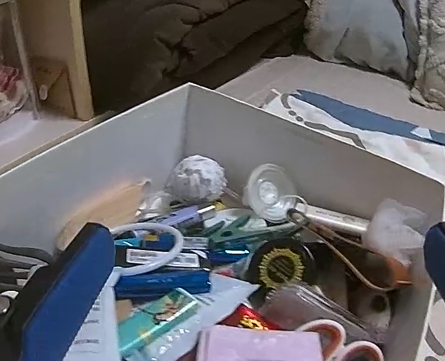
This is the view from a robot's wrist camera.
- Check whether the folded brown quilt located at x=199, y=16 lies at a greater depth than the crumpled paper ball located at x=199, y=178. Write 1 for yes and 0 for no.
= 1
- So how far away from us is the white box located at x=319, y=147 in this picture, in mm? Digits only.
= 309
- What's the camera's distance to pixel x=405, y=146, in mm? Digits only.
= 483
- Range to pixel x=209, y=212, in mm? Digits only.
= 329
